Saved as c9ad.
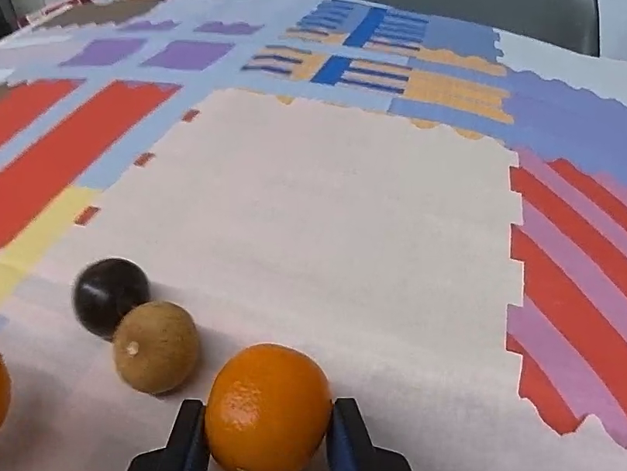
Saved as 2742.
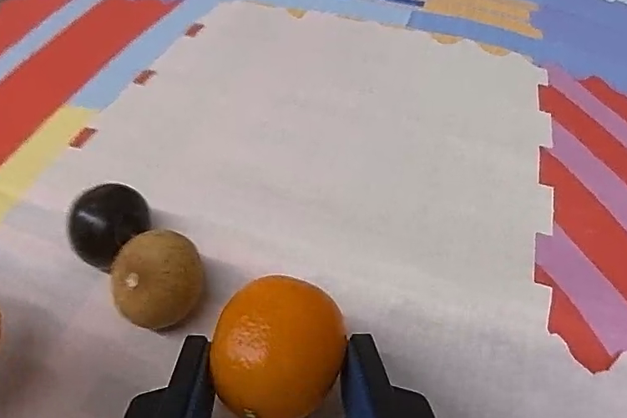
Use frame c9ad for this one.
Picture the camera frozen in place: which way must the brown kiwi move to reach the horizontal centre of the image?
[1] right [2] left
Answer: 1
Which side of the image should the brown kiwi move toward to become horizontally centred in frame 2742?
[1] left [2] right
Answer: 2
